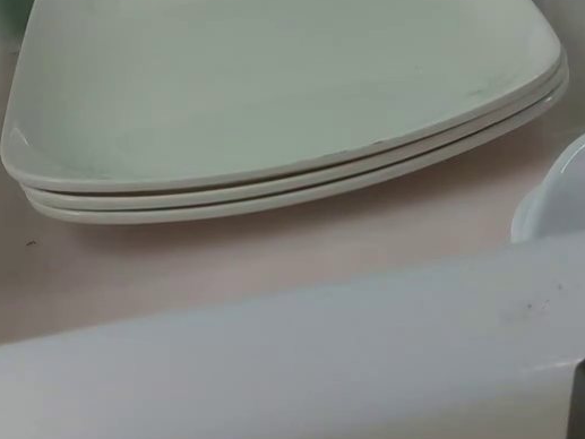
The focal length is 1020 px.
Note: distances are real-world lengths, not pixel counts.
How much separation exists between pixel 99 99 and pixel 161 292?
0.129m

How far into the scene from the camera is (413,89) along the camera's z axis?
17.28 inches

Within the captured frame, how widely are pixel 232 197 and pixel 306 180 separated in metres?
0.028

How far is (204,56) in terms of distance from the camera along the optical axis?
1.624ft

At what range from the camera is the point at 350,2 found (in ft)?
1.682

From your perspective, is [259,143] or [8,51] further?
[8,51]

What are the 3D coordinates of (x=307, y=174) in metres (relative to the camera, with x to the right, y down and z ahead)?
(0.006, -0.017, 0.383)

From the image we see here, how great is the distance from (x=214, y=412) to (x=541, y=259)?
5.4 cm

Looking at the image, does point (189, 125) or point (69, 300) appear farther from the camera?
point (189, 125)

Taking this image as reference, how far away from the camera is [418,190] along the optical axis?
0.408 m

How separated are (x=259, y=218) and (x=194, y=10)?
0.552 ft

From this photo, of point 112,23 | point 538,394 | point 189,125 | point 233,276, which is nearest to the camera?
point 538,394

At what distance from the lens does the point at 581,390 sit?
11.5 centimetres

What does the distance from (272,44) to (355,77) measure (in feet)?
0.190

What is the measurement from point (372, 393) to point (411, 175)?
10.93 inches

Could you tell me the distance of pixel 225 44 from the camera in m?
0.500

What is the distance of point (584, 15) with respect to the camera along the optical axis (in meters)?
0.502

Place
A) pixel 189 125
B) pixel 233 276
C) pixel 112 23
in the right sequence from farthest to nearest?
pixel 112 23 > pixel 189 125 > pixel 233 276

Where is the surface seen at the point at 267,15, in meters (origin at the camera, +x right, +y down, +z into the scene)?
(-0.013, -0.104, 0.516)

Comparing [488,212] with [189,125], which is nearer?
[488,212]

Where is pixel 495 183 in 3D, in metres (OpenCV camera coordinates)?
(0.079, -0.014, 0.402)

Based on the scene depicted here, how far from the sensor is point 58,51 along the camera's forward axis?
495 mm

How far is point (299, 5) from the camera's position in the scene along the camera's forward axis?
51.9cm
